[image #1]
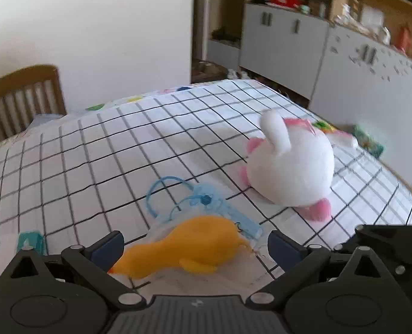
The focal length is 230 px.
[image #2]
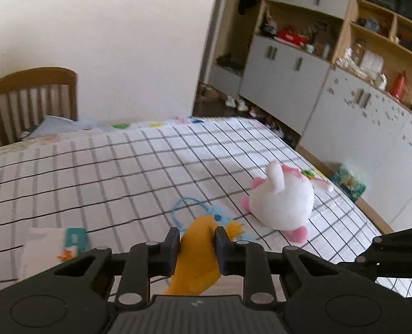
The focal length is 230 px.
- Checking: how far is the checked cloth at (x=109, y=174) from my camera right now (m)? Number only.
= 0.350
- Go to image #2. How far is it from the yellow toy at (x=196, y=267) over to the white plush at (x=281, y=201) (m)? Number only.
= 0.207
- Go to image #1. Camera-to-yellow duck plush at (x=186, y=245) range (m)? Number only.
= 0.164
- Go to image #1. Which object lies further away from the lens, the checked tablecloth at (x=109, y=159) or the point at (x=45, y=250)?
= checked tablecloth at (x=109, y=159)
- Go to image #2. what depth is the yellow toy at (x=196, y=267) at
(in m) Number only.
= 0.118
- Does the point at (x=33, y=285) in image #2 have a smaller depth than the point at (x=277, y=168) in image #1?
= yes
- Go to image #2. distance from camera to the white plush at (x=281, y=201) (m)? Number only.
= 0.293
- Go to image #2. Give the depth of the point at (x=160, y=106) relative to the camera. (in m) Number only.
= 1.264
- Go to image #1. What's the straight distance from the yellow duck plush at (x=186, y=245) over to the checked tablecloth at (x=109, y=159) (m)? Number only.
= 0.184
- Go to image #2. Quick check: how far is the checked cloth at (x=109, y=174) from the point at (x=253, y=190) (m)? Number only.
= 0.233
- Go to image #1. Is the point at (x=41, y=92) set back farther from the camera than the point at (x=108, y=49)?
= no
